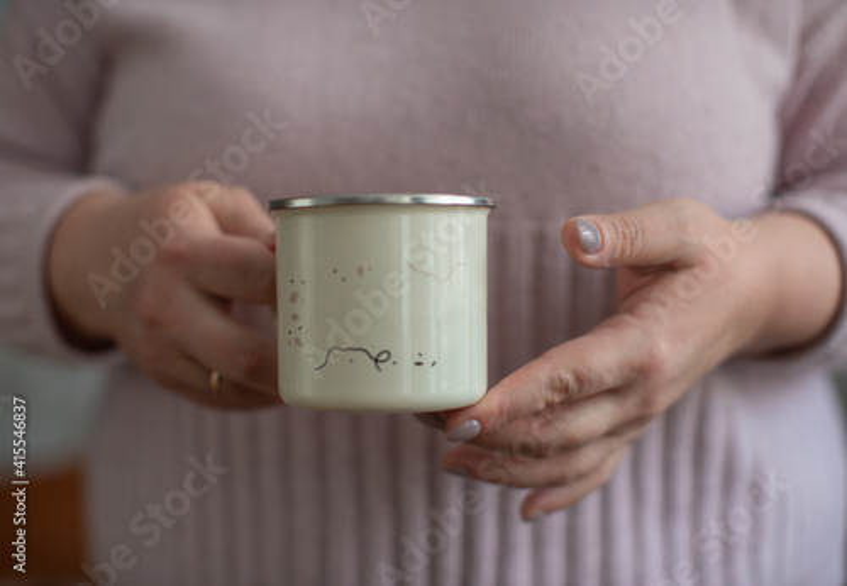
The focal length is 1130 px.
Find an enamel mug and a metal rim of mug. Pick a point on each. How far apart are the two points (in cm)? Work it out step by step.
Enamel mug: pixel (381, 300), depth ≈ 41.5 cm
Metal rim of mug: pixel (380, 200), depth ≈ 40.9 cm
Gap in the image plane ≈ 3.6 cm
Depth gap = 41.5 - 40.9 = 0.6 cm
Distance = √(gap in the image plane² + depth gap²) = √(3.6² + 0.6²) = 3.6 cm
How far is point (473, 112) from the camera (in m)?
0.539
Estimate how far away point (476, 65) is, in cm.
53.9
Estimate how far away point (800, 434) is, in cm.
60.8
